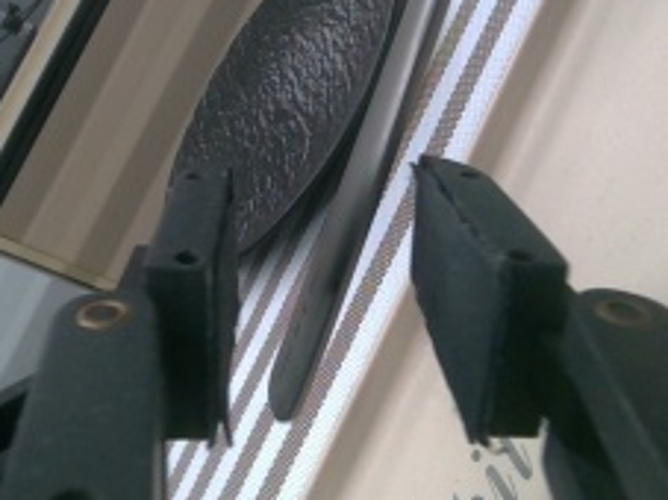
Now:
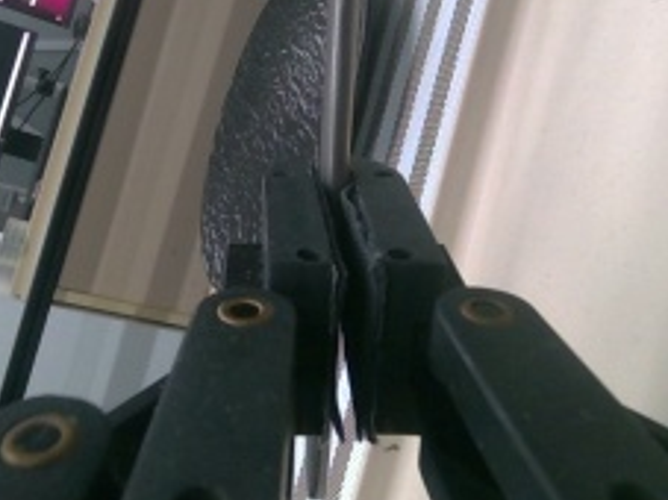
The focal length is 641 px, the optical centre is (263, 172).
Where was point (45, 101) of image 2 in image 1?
[10, 38]
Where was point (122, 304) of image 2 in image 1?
[51, 259]
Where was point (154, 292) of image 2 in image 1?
[86, 254]
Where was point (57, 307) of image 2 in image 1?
out of view
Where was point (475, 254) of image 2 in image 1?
hidden
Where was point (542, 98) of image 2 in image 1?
[568, 139]
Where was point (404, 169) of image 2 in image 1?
[400, 181]
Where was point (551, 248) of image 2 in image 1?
hidden
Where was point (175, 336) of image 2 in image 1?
hidden
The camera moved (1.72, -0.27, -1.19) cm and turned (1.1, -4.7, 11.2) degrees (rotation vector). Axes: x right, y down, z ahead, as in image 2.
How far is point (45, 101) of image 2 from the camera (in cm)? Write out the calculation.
Same point in image 1: (10, 38)
Lens distortion: small
Without the rotation = (10, 38) rotated by (-1.1, 4.7, -11.2) degrees = (50, 99)
Parallax in x = 50 − 45 = 5 px, too small to triangulate
Depth ≈ 191.8 cm
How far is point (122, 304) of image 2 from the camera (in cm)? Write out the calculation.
Same point in image 1: (51, 259)
Lens distortion: small
Without the rotation = (51, 259) rotated by (-1.1, 4.7, -11.2) degrees = (129, 303)
Parallax in x = 129 − 122 = 7 px, too small to triangulate
Depth ≈ 142.8 cm
